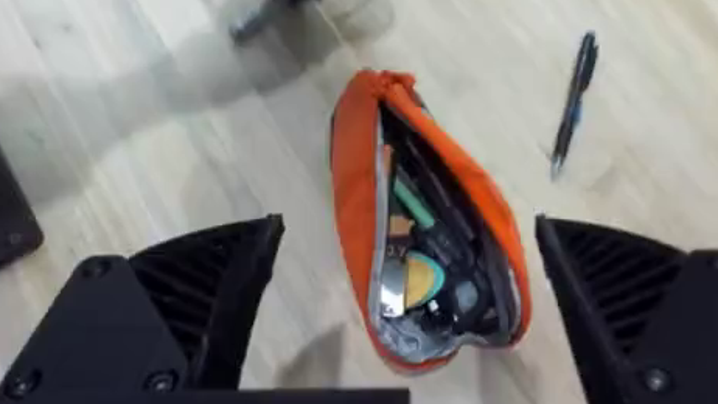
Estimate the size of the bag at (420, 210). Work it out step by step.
Actual size ≈ 20.3 cm
Opposite edges: (380, 72), (460, 345)
Size in the image = √((460 − 380)² + (345 − 72)²) = 284 px
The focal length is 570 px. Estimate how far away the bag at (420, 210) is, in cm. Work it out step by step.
Depth = focal length × actual size / size in the image = 570 × 20.3 / 284 = 40.7 cm
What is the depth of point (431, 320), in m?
0.41
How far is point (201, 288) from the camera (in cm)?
14.7
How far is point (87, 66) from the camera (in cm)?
48.5
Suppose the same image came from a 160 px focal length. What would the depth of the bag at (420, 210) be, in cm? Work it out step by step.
Depth = focal length × actual size / size in the image = 160 × 20.3 / 284 = 11.4 cm
